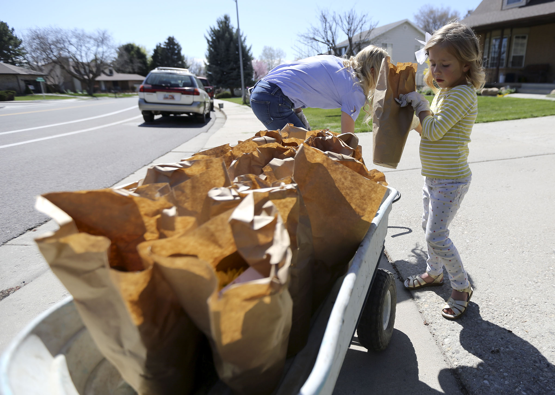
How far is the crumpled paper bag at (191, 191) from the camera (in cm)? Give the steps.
Edge pixels: (143, 184), (230, 184)
True size ≈ 29.7 cm
Size in pixels = 230 − 143 = 87 px
Focal length ≈ 350 px
Distance = focal length × true size ÷ size in pixels = 350 × 29.7 ÷ 87 = 119.5 cm
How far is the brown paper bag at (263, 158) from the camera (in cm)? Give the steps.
Edge pixels: (230, 177), (293, 147)
True size ≈ 32.8 cm
Size in pixels = √((293 − 230)² + (177 − 147)²) = 70 px
Distance = focal length × true size ÷ size in pixels = 350 × 32.8 ÷ 70 = 164.0 cm
